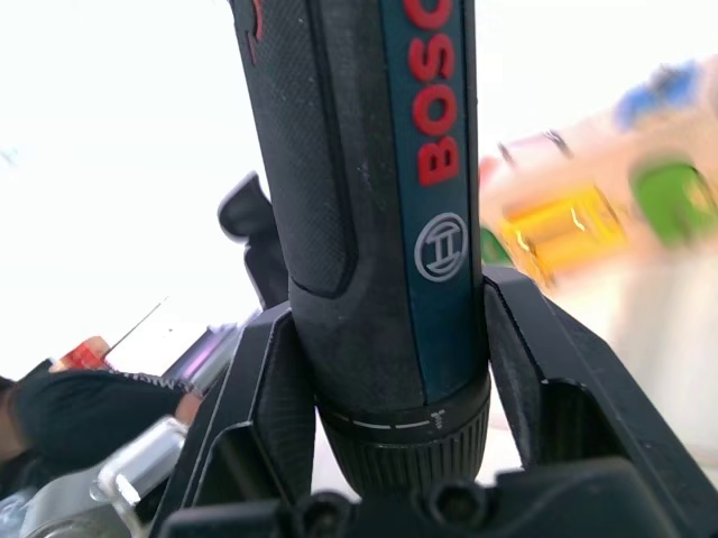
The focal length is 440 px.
Camera-to-spot at 63,410 range in centimetres? Roughly is fine.
=> 89 cm.
How far into the scene is the spot at 522,348, counting from the camera in centimetres? Roughly is fine.
=> 6 cm.
When you look at this picture and think about how far things are from the camera, which would you say is nearer, the spot at 619,147 or the spot at 424,395?
=> The spot at 424,395.
Looking at this photo, what's the depth of the spot at 319,200 in centimetres? Roughly is fine.
=> 6 cm.
Give me the depth of the spot at 212,433. (Unit: centimetres) Roughly is fine.
=> 6 cm.
What's the distance to the spot at 278,198 from the camera position in centimetres? Roughly is fine.
=> 7 cm.
